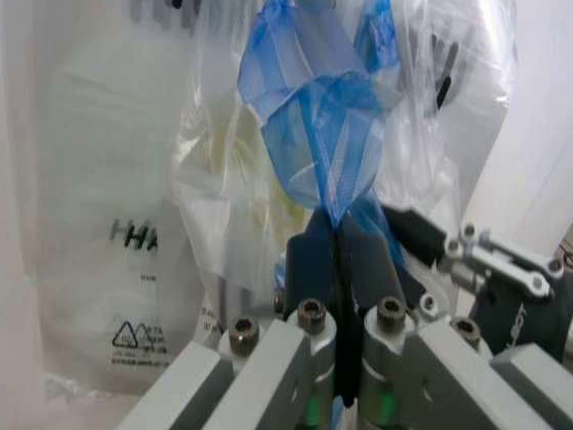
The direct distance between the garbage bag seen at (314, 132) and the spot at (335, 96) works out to 13 millimeters.
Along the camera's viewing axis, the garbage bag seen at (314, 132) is 120 millimeters out.
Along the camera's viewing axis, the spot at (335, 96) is 121 millimeters out.
